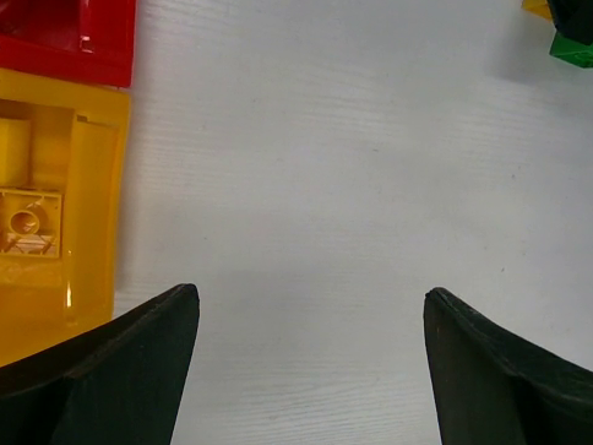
Of the spot at x=0, y=258 and the spot at x=75, y=368, nearest the camera position is the spot at x=75, y=368.
The spot at x=283, y=196 has a depth from the camera of 28.4 centimeters.
In camera coordinates, the spot at x=63, y=228 has a depth of 22.5 centimeters.
The distance from the camera to the spot at x=429, y=247 is 31.7 centimeters.
The camera is separated from the spot at x=295, y=53 by 26.6 centimeters.
The spot at x=434, y=17 is at a depth of 28.1 centimeters.
